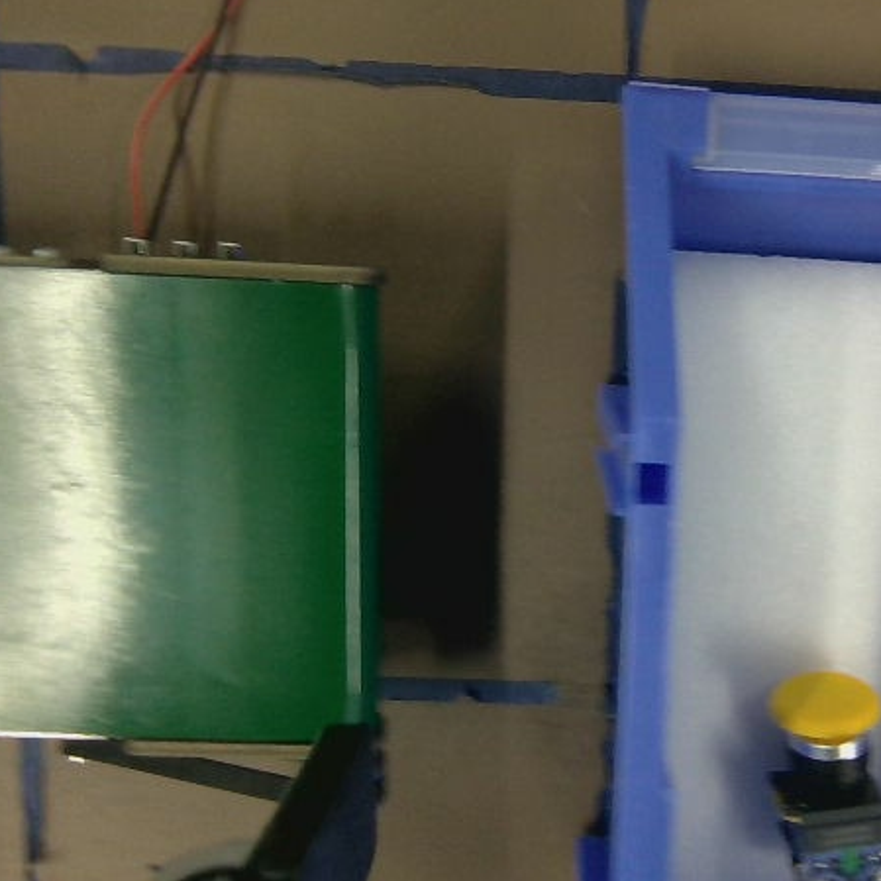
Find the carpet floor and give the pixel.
Not in this picture

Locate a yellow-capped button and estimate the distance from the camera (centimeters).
column 827, row 768, 31.9 centimeters

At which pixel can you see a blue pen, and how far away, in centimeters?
Not visible

